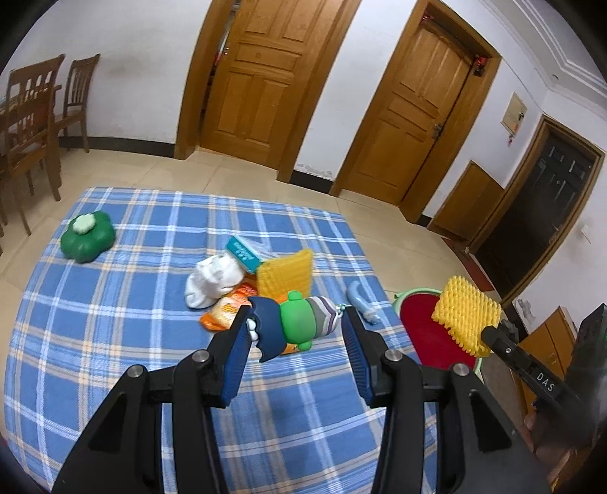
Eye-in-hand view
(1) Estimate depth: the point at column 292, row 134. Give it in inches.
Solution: 65.5 inches.
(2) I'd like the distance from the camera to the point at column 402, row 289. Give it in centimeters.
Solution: 134.3 centimeters.
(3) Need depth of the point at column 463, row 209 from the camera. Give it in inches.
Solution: 81.3 inches.
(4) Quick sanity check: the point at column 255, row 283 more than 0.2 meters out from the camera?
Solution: Yes.
